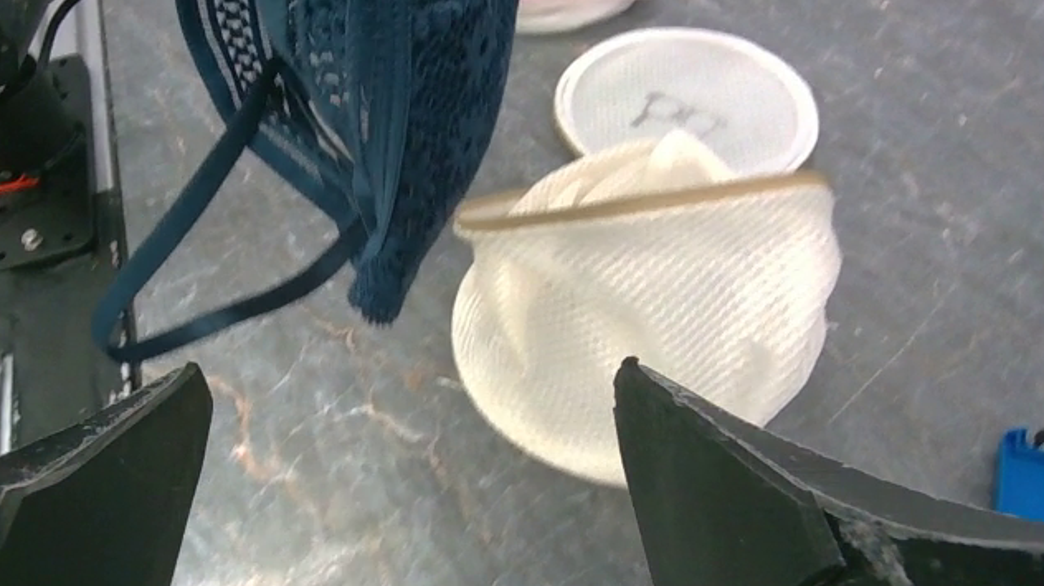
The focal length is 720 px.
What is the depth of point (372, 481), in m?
0.337
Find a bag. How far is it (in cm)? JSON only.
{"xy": [656, 259], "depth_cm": 28.4}
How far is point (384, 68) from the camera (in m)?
0.148
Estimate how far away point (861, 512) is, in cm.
7.4
